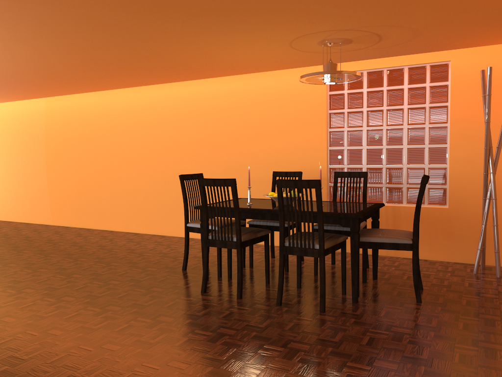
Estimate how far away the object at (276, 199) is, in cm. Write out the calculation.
Endpoints: (264, 196), (297, 193)
Physical span ≈ 24.5 cm
Span in pixels = √((297 − 264)² + (196 − 193)²) = 33 px
Focal length ≈ 430 px
Depth = focal length × physical span / span in pixels = 430 × 24.5 / 33 = 319.2 cm
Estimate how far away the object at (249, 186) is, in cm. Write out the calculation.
Endpoints: (249, 166), (249, 206)
Physical span ≈ 30.2 cm
Span in pixels = 206 − 166 = 40 px
Depth = focal length × physical span / span in pixels = 430 × 30.2 / 40 = 324.6 cm
